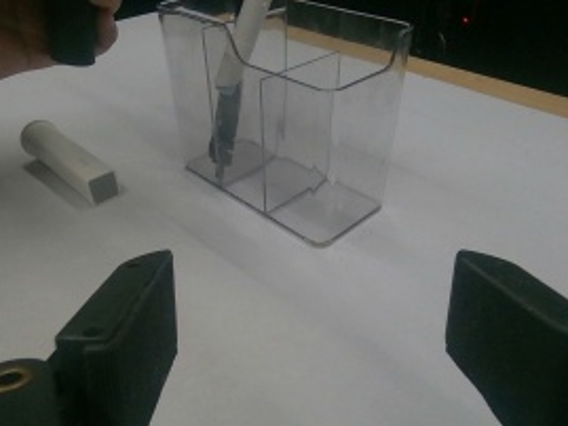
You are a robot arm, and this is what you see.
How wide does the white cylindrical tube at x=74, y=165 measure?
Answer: I'd put it at 0.021 m.
